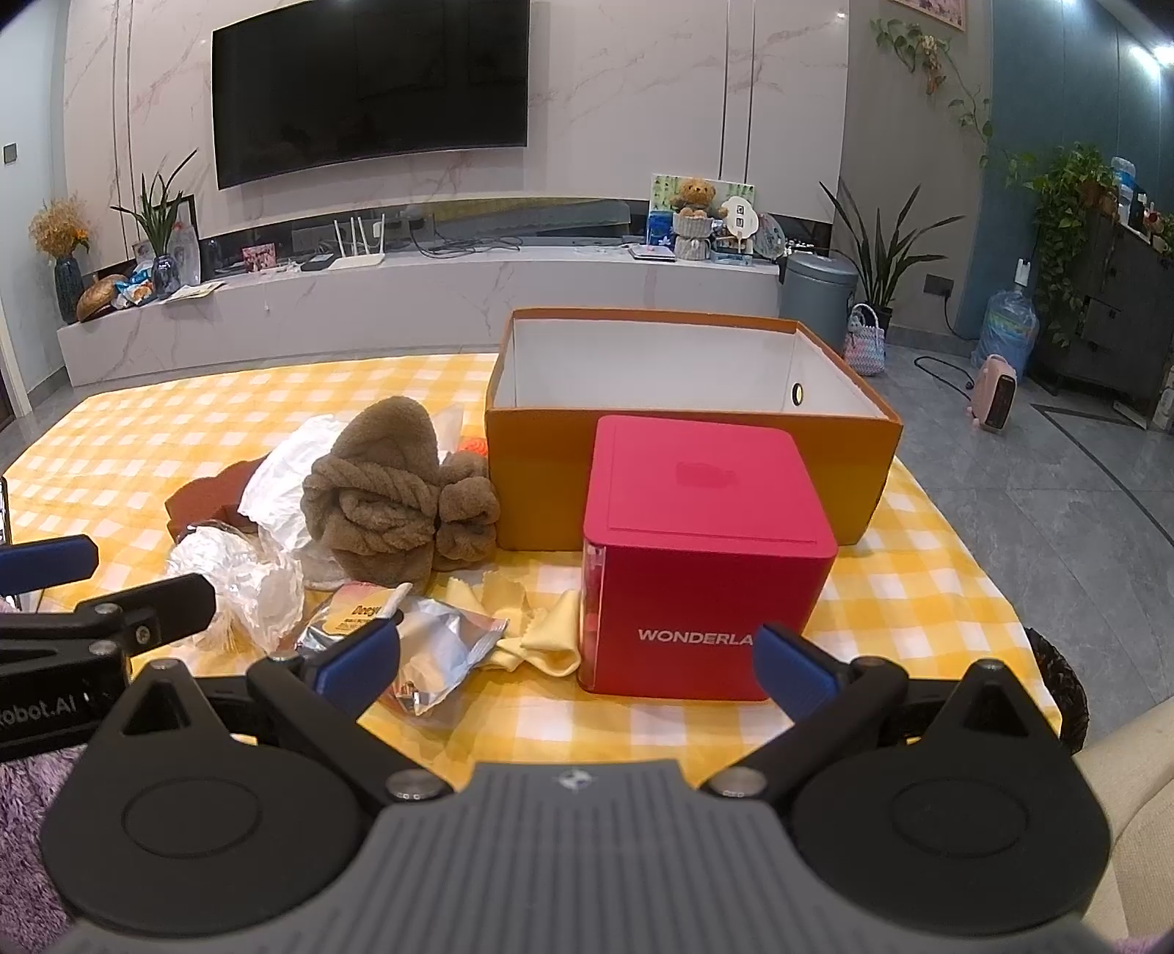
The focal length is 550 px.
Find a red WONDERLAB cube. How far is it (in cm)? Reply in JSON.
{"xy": [706, 534], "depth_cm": 23.1}
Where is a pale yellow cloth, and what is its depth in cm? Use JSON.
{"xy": [540, 637], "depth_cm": 28.4}
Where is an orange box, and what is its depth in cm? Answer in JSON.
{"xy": [569, 365], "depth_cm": 51.5}
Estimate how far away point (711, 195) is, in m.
1.67
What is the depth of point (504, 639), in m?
0.30
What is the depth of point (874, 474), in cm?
35.5
